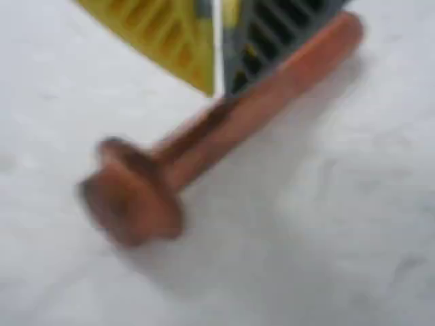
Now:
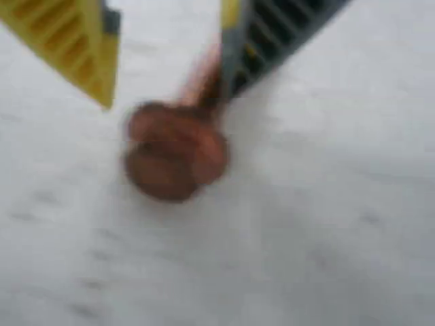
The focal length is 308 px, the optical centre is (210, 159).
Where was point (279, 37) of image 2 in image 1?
on the gripper
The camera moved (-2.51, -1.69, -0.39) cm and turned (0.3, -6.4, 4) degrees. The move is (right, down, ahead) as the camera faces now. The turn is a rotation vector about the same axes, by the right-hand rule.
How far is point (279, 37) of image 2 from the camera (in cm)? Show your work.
Match in image 1: it moves with the camera, so can't triangulate
Depth ≈ 7.6 cm
